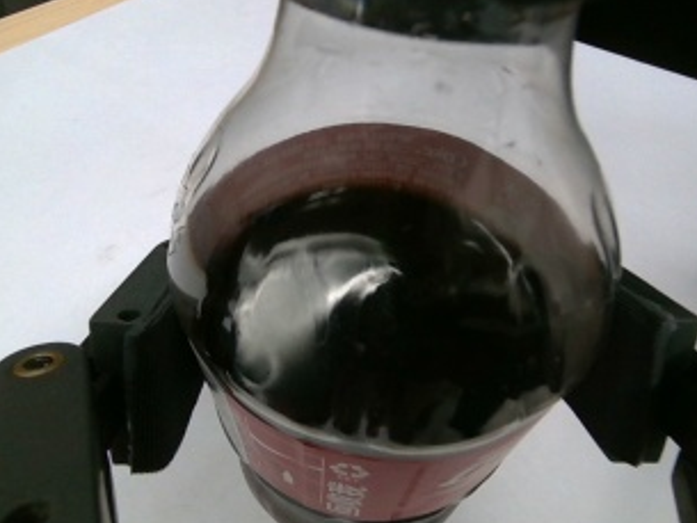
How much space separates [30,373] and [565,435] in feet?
0.653

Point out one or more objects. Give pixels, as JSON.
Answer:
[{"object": "red label", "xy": [364, 485]}]

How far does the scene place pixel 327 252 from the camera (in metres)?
0.066

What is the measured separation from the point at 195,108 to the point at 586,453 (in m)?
0.294

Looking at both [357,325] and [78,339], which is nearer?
[357,325]

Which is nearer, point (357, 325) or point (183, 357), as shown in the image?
point (357, 325)

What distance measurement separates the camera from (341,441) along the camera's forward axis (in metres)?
0.068

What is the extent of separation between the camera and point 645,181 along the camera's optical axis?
0.301 meters

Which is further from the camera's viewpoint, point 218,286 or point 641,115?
point 641,115

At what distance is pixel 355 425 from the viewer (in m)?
0.066

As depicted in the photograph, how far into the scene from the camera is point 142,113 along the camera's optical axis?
1.050 ft

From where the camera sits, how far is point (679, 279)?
25.5 centimetres

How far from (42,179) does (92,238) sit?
61 mm

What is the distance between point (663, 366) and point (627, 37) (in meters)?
0.487

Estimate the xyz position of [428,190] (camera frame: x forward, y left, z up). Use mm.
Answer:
(66, -11, 9)

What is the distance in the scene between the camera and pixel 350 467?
71 millimetres

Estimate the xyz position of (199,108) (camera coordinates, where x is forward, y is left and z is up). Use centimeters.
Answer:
(32.6, 9.9, 10.2)

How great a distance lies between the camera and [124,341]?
0.074m
